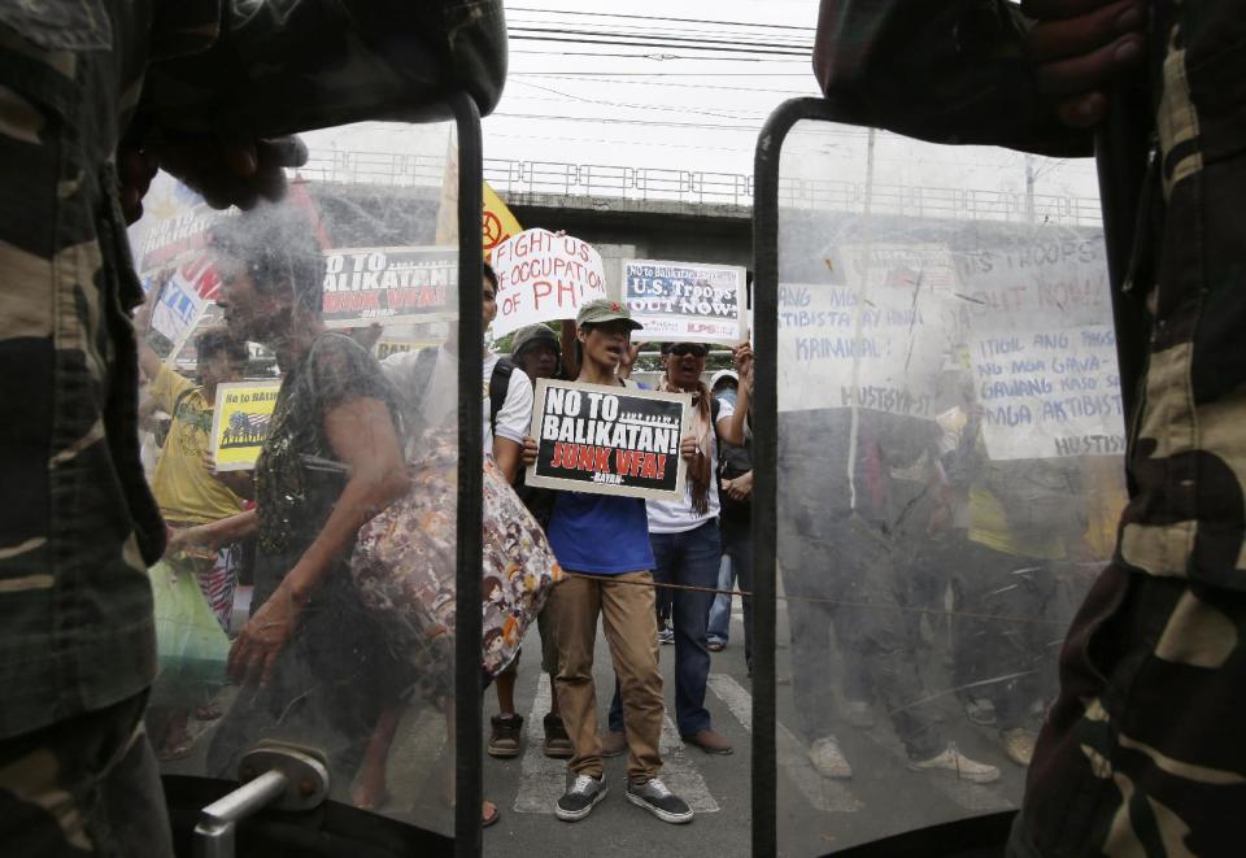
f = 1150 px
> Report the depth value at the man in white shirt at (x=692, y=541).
Close to 398.7 cm.
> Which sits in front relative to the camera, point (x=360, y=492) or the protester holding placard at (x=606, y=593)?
Point (x=360, y=492) sits closer.
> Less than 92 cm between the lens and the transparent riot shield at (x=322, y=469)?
No.
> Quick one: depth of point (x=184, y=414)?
Its depth is about 181.6 cm.
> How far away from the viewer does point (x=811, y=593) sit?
Estimated at 179.3 cm.
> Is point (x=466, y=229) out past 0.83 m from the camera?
Yes.
